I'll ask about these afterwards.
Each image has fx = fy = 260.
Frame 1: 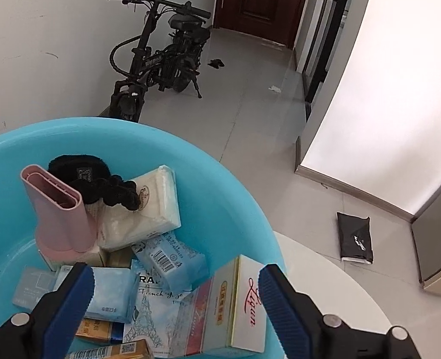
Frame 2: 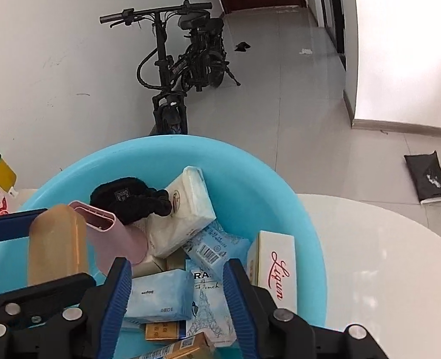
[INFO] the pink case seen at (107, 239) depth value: 19 cm
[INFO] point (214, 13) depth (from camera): 295 cm
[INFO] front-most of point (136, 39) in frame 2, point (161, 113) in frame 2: Point (161, 113) in frame 2
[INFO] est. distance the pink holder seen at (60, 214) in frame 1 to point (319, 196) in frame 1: 147 cm
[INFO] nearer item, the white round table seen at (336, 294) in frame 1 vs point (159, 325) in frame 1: Point (159, 325) in frame 1
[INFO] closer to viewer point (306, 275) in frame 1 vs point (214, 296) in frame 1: Point (214, 296) in frame 1
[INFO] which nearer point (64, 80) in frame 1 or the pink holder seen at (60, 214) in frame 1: The pink holder seen at (60, 214) in frame 1
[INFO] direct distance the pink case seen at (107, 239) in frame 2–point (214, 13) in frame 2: 354 cm
